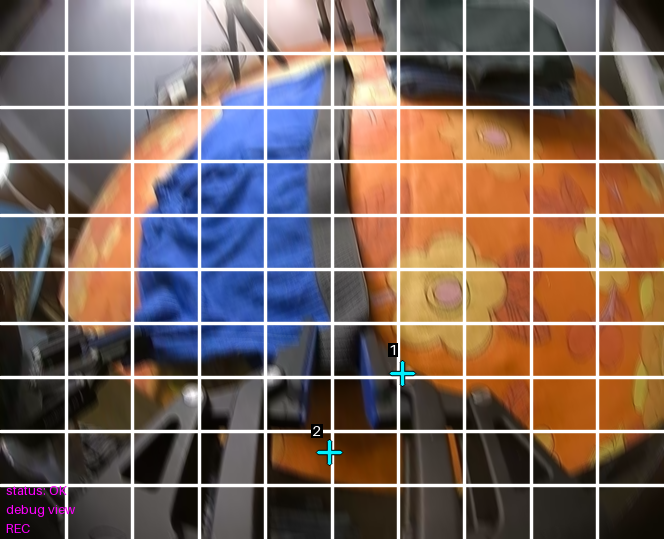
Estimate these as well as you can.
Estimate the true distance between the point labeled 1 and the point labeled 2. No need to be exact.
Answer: 8cm
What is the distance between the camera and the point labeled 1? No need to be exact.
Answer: 8cm
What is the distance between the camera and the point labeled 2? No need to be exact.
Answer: 11cm
